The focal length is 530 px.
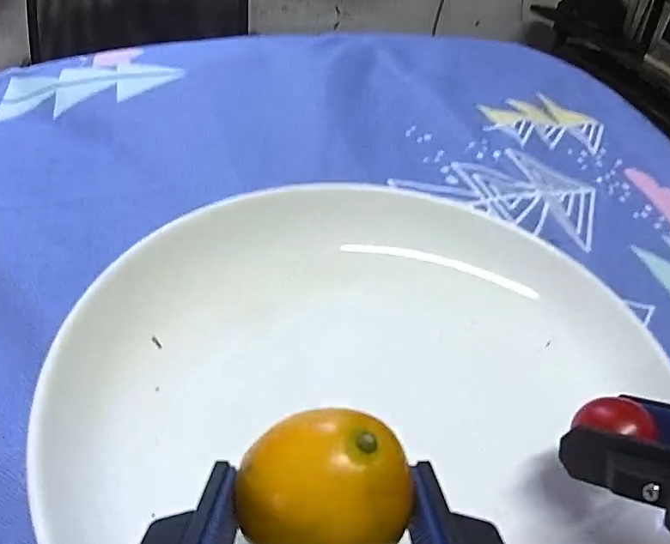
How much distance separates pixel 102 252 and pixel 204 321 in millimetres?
78

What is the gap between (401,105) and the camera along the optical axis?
41.7 cm

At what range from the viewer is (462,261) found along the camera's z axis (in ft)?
0.846

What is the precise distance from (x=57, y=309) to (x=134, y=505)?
0.109 m

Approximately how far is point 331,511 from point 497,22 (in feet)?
5.240

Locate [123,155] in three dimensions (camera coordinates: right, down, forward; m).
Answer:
(-0.134, -0.078, 0.315)

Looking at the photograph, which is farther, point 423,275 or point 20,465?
point 423,275

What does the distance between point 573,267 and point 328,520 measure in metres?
0.199

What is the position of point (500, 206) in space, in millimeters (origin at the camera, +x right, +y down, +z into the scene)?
(105, -44, 325)

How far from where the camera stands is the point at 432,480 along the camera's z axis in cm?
10.3

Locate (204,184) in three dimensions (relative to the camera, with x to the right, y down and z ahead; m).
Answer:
(-0.077, -0.053, 0.304)

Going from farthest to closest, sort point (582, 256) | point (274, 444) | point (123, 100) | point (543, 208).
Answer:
point (123, 100)
point (543, 208)
point (582, 256)
point (274, 444)

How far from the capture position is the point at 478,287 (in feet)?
0.828

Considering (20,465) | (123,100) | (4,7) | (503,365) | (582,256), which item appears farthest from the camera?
(4,7)

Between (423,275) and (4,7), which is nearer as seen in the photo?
(423,275)

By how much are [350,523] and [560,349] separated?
0.579 feet

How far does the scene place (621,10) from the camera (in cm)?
120.1

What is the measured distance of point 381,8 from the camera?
4.215 ft

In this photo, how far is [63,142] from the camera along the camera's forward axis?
0.320 metres

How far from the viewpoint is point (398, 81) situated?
17.60 inches

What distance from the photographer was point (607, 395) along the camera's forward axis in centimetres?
21.5

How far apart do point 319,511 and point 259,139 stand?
0.959 feet

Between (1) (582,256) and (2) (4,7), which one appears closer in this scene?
(1) (582,256)
